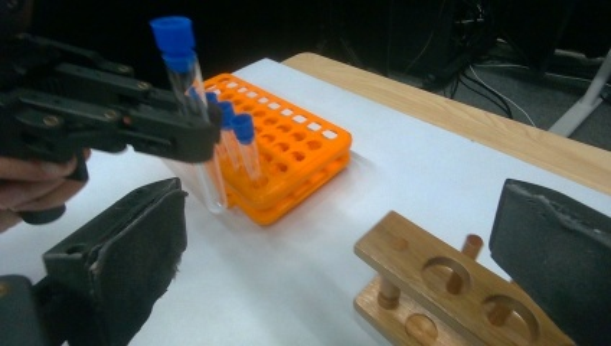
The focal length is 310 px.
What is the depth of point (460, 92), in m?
1.59
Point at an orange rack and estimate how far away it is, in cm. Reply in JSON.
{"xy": [304, 143], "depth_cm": 30.9}
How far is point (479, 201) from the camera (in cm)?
29.1
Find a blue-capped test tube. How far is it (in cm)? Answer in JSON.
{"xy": [242, 126], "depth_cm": 22.2}
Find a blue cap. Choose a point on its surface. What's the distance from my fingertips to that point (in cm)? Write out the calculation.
Where the fingertips would meet: at (329, 190), depth: about 11.2 cm
Blue cap: at (172, 30), depth: about 13.0 cm
Forward = object depth - fingertip depth = 13.0 - 11.2 = 1.8 cm
Right of the fingertips: about -6.4 cm
Down from the fingertips: about -6.6 cm
Distance = sqrt(forward^2 + right^2 + down^2) = sqrt(1.8^2 + (-6.4)^2 + (-6.6)^2) = 9.4 cm
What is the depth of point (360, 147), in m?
0.37
